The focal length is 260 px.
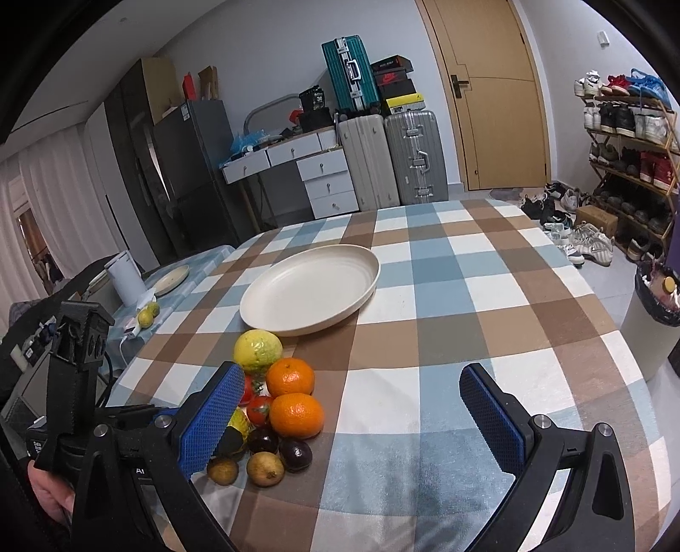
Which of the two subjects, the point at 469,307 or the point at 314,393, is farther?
the point at 469,307

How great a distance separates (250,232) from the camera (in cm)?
221.2

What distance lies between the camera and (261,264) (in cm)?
50.6

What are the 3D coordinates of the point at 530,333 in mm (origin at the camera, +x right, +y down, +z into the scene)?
(173, 38, 209)

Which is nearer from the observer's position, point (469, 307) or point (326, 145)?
point (469, 307)

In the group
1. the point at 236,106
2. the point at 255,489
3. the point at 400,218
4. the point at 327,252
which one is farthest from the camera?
the point at 236,106

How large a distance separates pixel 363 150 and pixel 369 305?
5.205 feet

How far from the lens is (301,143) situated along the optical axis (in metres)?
1.59

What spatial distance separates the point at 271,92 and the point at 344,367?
8.075 ft

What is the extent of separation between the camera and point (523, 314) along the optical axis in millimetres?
230

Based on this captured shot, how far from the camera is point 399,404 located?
0.19 meters

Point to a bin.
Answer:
(655,314)

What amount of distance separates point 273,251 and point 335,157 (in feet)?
4.47

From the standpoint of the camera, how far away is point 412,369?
219 millimetres

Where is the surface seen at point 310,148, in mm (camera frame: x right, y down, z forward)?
(-297, -1020, 1609)

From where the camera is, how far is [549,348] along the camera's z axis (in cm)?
18.7

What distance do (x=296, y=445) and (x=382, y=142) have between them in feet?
5.78

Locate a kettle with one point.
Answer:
(123, 285)

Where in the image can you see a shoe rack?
[629,161]

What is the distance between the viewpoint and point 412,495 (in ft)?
0.42
